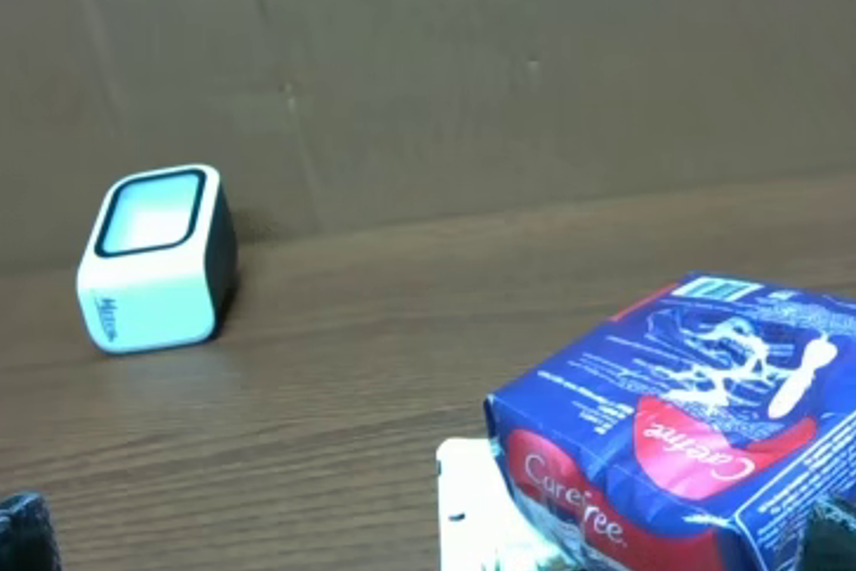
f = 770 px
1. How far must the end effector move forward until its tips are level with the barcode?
Ignoring sideways offset, the barcode is ahead of the fingertips along the gripper's axis by 197 mm.
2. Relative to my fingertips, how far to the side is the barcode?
The left/right gap between the gripper fingers and the barcode measures 111 mm right.
